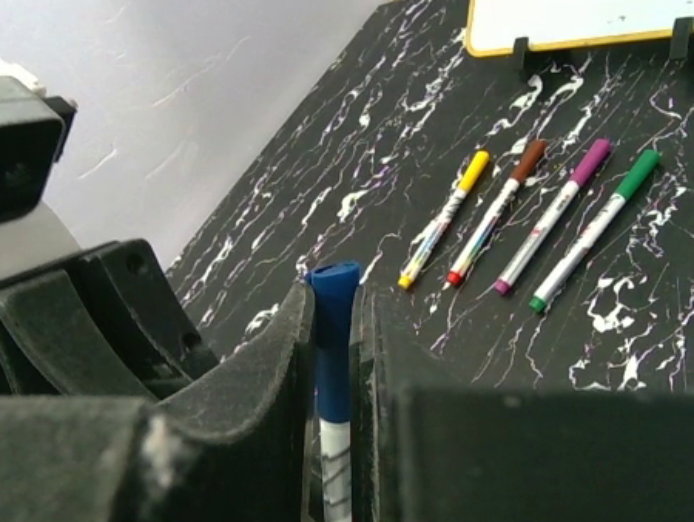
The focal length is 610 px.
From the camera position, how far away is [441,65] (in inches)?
26.84

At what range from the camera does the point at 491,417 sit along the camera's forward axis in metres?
0.034

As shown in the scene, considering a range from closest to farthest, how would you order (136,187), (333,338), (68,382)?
(333,338), (68,382), (136,187)

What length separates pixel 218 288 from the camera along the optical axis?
69.0 cm

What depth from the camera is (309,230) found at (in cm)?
64.4

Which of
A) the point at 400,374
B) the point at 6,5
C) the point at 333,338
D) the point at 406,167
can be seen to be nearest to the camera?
the point at 400,374

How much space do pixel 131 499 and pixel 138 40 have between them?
0.807 meters

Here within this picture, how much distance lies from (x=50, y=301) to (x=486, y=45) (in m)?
0.512

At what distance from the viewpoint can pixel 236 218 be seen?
0.764 metres

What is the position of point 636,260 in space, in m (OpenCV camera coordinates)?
(0.186, 0.000, 0.382)

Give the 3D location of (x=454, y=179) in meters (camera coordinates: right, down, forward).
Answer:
(0.098, -0.074, 0.545)

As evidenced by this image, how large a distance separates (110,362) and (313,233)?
459mm

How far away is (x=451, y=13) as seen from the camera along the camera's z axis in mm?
743

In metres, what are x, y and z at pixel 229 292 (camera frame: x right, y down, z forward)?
(-0.128, 0.034, 0.671)

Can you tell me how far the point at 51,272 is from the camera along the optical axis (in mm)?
193

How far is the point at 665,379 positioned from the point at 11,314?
12.40 inches

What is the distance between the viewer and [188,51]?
2.572ft

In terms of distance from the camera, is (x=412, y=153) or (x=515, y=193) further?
(x=412, y=153)

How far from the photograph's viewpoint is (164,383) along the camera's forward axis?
0.620 ft

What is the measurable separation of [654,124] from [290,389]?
0.442m

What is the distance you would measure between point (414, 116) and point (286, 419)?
60.9cm

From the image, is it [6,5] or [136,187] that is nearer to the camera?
[6,5]

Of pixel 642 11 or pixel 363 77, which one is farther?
pixel 363 77
